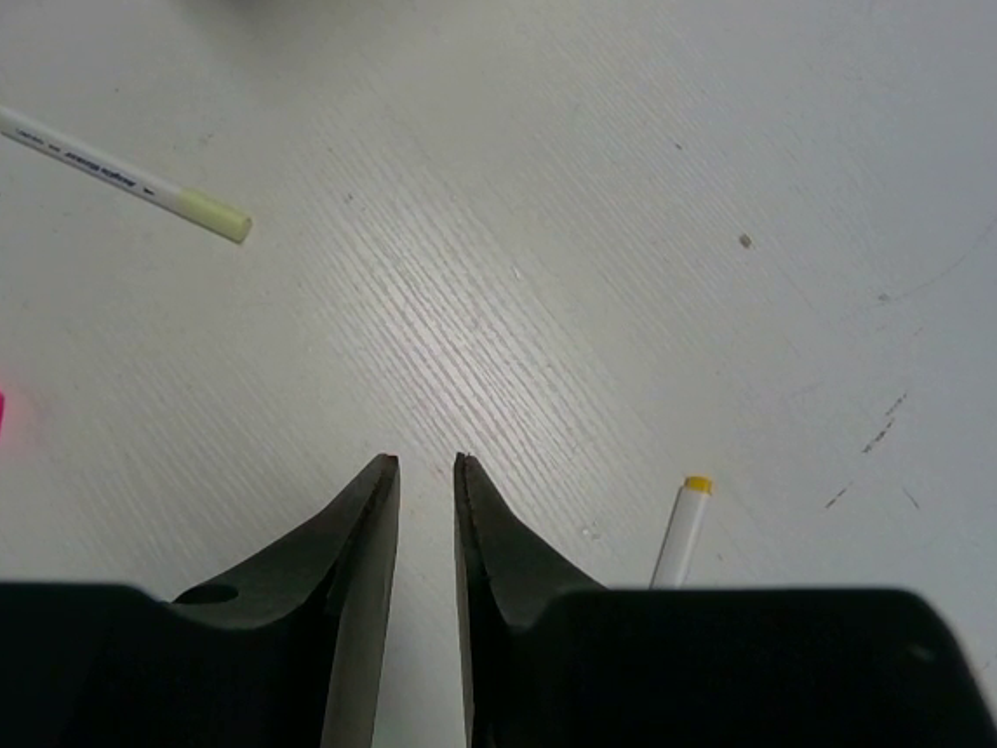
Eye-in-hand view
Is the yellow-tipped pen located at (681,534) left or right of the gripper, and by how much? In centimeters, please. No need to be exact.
right by 11
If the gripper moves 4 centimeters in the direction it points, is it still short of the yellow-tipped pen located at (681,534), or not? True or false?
true
